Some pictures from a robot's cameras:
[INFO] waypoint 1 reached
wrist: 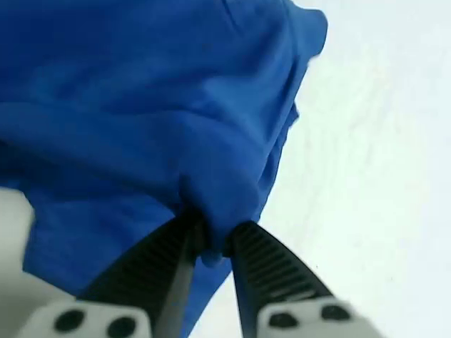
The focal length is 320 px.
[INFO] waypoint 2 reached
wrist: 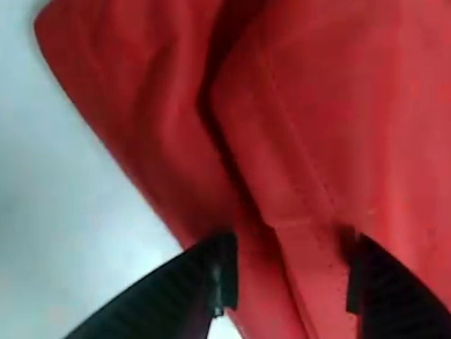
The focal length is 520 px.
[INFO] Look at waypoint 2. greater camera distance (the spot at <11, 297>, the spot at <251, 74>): the spot at <11, 297>
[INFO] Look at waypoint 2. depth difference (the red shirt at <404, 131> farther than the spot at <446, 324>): 1.6 inches
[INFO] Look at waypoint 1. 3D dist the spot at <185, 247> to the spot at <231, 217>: 1.2 inches
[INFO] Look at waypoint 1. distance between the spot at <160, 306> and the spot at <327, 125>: 6.7 inches
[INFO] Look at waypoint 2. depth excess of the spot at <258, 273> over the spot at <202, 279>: 1.1 inches
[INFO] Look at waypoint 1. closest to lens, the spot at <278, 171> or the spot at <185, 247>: the spot at <185, 247>
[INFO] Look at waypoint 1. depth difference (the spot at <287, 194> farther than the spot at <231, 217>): 3.3 inches
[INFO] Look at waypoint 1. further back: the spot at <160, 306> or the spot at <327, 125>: the spot at <327, 125>
